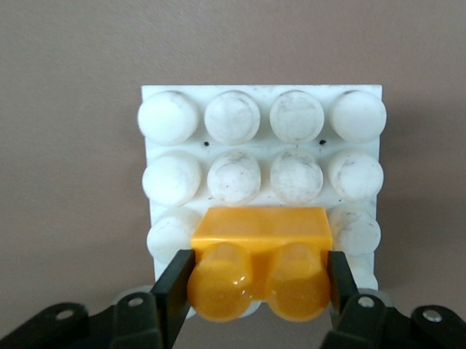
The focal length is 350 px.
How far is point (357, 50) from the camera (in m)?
0.19
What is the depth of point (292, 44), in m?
0.19
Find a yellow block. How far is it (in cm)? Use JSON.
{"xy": [257, 253], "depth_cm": 15.0}
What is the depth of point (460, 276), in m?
0.22
